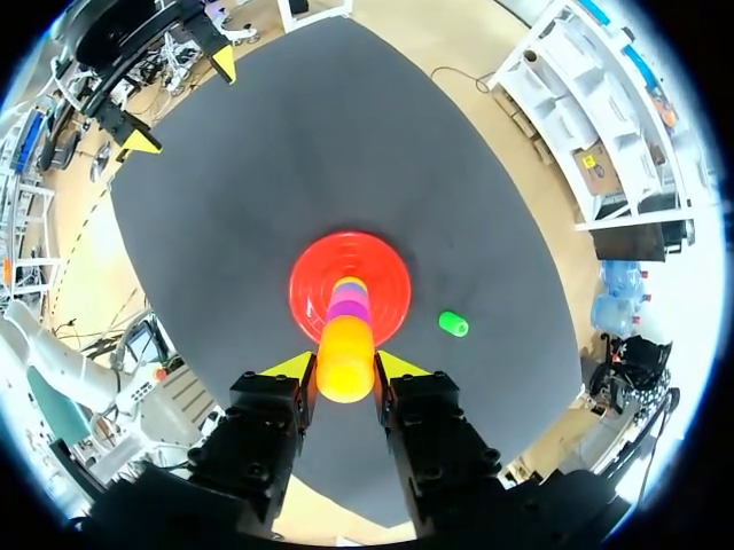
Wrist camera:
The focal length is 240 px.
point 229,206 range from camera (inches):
13.3
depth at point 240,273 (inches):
13.5
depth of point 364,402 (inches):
14.0
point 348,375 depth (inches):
3.9
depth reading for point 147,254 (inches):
13.2
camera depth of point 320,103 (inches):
13.2
